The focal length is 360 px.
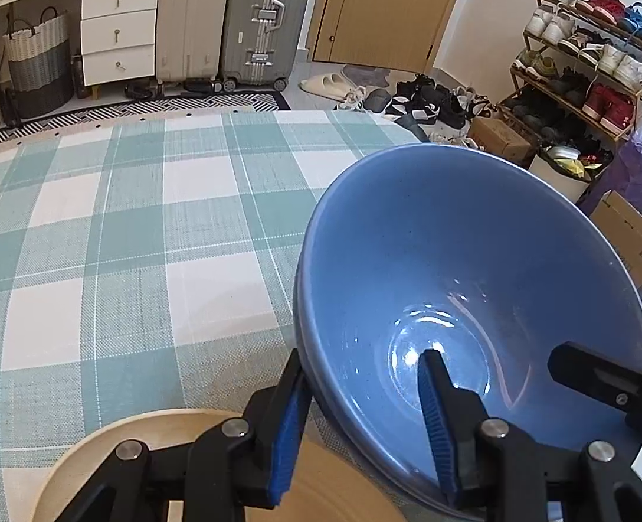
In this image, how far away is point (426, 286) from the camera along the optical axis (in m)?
0.20

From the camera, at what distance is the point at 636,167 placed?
1.11 metres

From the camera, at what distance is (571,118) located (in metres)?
1.56

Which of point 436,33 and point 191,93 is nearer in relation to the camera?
point 191,93

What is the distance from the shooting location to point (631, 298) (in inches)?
5.93

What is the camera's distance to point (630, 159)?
3.736 feet

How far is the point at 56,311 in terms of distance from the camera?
10.14 inches

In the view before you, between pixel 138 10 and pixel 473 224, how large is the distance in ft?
6.42

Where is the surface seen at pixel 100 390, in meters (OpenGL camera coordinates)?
(-0.170, -0.095, -0.225)

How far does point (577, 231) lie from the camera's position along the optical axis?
18.2 cm

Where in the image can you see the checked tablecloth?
[98,225]

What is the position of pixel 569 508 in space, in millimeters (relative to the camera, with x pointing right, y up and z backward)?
(56, -59, -55)

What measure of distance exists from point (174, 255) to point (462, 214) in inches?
10.12

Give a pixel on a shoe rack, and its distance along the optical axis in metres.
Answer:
(587, 54), 1.202 metres

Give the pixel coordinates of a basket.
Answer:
[39, 60]

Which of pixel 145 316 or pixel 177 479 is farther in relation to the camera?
pixel 145 316

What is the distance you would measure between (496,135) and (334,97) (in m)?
0.94

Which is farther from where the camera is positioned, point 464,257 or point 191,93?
point 191,93

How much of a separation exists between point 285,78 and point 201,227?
1.87 m

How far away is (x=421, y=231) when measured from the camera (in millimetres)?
198
